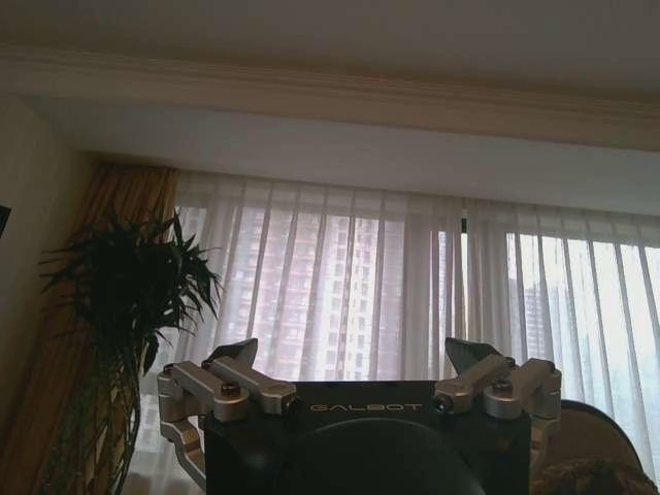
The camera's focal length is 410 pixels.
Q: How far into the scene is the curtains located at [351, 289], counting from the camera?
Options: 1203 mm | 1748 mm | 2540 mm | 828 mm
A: 2540 mm
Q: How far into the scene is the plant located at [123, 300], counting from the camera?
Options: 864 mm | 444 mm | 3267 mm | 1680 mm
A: 1680 mm
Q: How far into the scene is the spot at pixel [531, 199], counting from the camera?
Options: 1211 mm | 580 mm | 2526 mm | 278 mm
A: 2526 mm
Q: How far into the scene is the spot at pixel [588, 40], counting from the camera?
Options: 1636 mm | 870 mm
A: 1636 mm
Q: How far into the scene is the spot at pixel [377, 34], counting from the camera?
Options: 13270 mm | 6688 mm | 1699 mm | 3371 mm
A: 1699 mm
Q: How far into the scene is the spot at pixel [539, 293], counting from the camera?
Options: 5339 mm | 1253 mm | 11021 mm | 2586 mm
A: 2586 mm
